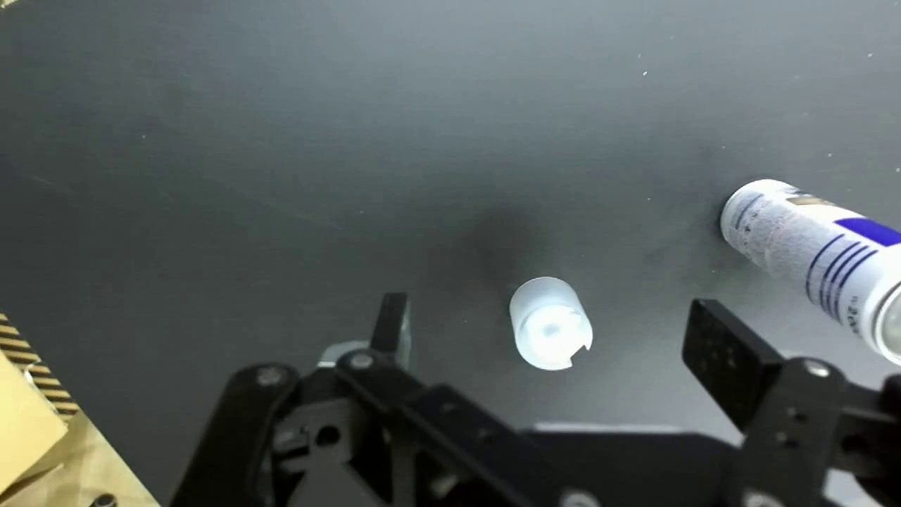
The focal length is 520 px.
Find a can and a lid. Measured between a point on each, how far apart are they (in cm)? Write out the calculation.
Can: at (809, 246), depth ≈ 31.5 cm
Lid: at (550, 321), depth ≈ 39.7 cm
Offset across the image ≈ 15.2 cm
Depth offset = 39.7 − 31.5 = 8.2 cm
Total distance = √(offset across the image² + depth offset²) = √(15.2² + 8.2²) = 17.3 cm
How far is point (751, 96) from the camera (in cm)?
38.1
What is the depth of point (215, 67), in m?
0.38
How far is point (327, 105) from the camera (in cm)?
38.6
